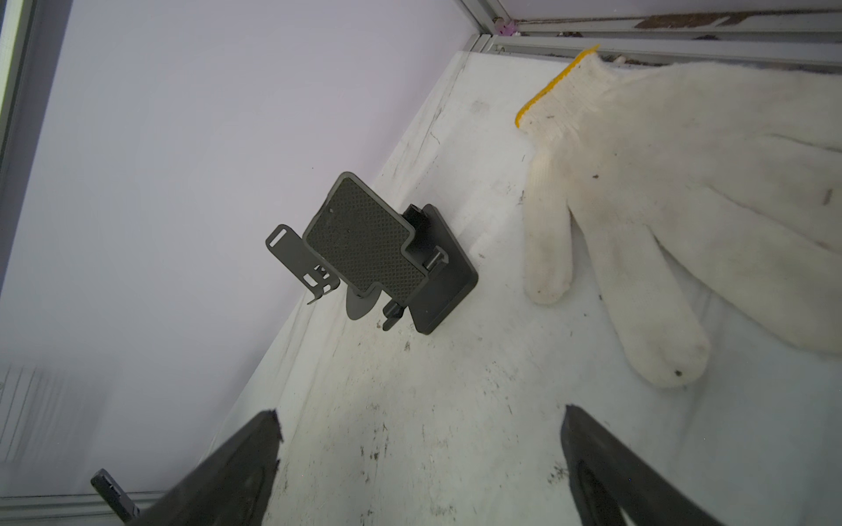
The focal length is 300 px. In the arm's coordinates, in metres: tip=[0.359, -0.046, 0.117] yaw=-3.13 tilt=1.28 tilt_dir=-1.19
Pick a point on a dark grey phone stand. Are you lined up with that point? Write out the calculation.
Dark grey phone stand: at (366, 245)
Spot straight below the gripper: (569, 444)
Offset right in the image: about -0.076 m
Offset up in the image: about 0.121 m
Image right, in the arm's axes = (cos(yaw), sin(yaw)) = (cos(-3.13), sin(-3.13)) = (-1.000, -0.012)
Image up, in the arm's axes = (-sin(yaw), cos(yaw)) = (0.012, -1.000)
Move = offset right * image right + offset up * image up = -0.076 * (-1.000, -0.012) + 0.121 * (0.012, -1.000) = (0.077, -0.120) m
New position = tip + move = (0.359, -0.046) + (0.077, -0.120) = (0.436, -0.166) m
Distance to move = sqrt(0.077^2 + (-0.120)^2) = 0.143 m
Lined up (within 0.02 m)? 0.143 >= 0.02, so no
